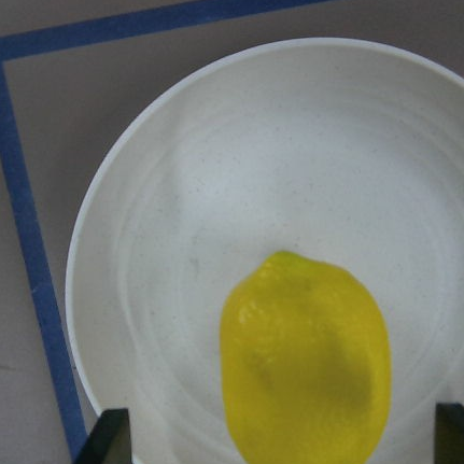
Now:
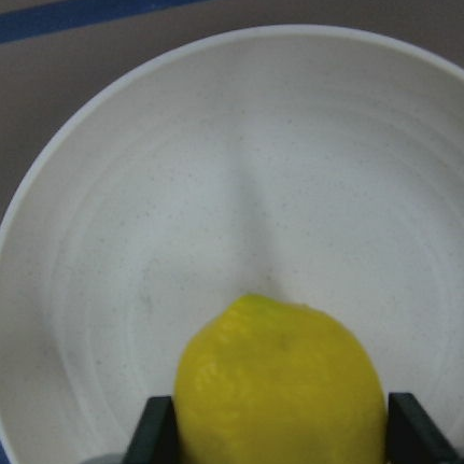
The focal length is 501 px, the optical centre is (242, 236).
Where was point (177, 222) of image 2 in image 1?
[222, 197]
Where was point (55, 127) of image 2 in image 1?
[123, 116]
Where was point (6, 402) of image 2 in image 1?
[82, 339]
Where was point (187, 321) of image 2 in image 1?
[228, 280]
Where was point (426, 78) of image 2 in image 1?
[431, 83]
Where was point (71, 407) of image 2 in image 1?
[130, 349]
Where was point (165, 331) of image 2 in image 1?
[209, 288]
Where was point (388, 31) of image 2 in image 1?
[399, 44]
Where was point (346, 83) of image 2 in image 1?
[365, 86]
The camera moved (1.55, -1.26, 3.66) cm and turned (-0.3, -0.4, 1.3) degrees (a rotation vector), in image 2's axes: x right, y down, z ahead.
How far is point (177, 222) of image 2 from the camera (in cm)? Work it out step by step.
In image 1: (222, 197)
Lens distortion: small
With the camera's turn undone = (222, 197) rotated by (0.3, 0.4, -1.3) degrees = (225, 195)
Parallax in x = 225 − 177 = 48 px
Pixels from centre = 225 − 242 = -17 px
Depth = (focal length × move right − pixels from centre × move ahead) / parallax = (501 × 1.55 − (-17) × 3.66) / 48 = (776.55 − (-62.22)) / 48 = 838.77 / 48 = 17.5 cm
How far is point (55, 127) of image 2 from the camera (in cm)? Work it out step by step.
In image 1: (123, 116)
Lens distortion: small
With the camera's turn undone = (123, 116) rotated by (0.3, 0.4, -1.3) degrees = (124, 116)
Parallax in x = 124 − 55 = 69 px
Pixels from centre = 124 − 242 = -118 px
Depth = (focal length × move right − pixels from centre × move ahead) / parallax = (501 × 1.55 − (-118) × 3.66) / 69 = (776.55 − (-431.88)) / 69 = 1208.43 / 69 = 17.5 cm
